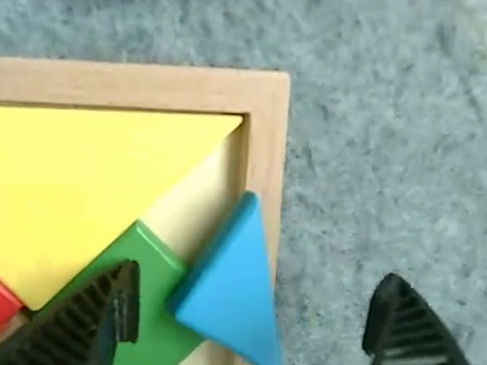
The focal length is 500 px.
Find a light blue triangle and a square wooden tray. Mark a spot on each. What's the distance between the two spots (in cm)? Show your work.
Light blue triangle: pixel (233, 287), depth ≈ 11.8 cm
Square wooden tray: pixel (267, 136), depth ≈ 12.3 cm
Offset in the image plane ≈ 3.7 cm
Depth offset = 12.3 - 11.8 = 0.5 cm
Total distance = √(offset in the image plane² + depth offset²) = √(3.7² + 0.5²) = 3.7 cm
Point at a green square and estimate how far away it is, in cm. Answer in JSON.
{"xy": [143, 316], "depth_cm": 12.5}
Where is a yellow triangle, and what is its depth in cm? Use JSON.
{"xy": [27, 181], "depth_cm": 11.6}
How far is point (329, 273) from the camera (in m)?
0.141
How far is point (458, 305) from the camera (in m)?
0.148
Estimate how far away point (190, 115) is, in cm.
11.9
